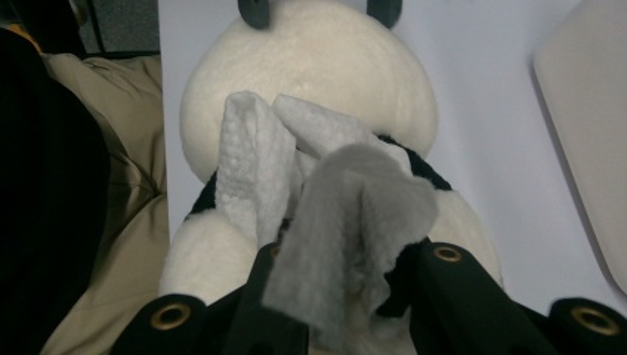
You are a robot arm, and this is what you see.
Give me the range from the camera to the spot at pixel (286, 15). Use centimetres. The spot at pixel (286, 15) sits about 15.7 cm away.
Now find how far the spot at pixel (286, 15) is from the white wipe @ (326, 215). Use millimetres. The distance is about 120 mm.
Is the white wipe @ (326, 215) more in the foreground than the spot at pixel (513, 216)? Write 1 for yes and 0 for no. 1
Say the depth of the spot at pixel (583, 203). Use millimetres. About 253 mm.
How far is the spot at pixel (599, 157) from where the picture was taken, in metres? 0.238 m, roughly.
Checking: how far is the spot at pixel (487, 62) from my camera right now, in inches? Roughly 12.0 in.
